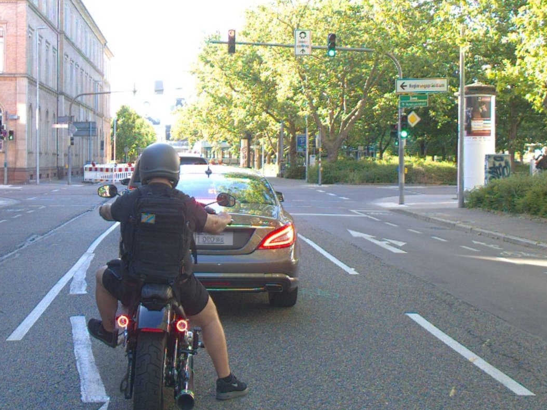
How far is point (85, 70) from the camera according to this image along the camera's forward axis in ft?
240

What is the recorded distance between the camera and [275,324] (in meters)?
7.99

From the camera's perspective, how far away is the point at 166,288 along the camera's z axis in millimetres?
4807

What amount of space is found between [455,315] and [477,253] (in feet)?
21.5

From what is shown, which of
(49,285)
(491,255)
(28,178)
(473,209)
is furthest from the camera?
(28,178)

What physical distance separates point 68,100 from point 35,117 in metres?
12.5

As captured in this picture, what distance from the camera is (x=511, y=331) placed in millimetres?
8054

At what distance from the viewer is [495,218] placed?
22.5 m

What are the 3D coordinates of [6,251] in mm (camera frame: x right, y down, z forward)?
(-4564, 765, 14170)

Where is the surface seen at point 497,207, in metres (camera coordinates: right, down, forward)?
(6.40, 0.03, 24.96)

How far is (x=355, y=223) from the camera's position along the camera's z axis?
841 inches

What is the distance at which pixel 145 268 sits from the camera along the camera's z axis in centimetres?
486

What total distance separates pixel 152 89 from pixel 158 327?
47622 mm

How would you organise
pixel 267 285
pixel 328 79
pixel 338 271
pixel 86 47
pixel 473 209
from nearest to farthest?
pixel 267 285
pixel 338 271
pixel 473 209
pixel 328 79
pixel 86 47

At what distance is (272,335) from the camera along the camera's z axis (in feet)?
25.1

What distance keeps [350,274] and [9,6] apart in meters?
40.1

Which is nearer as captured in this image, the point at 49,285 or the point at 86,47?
the point at 49,285

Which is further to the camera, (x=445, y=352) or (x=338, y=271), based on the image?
(x=338, y=271)

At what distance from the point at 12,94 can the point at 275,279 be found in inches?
1657

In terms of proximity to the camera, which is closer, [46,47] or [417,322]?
[417,322]

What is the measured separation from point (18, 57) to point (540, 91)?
104ft

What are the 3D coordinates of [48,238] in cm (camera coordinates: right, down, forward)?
(-442, 64, 1639)

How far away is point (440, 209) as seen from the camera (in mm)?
26326
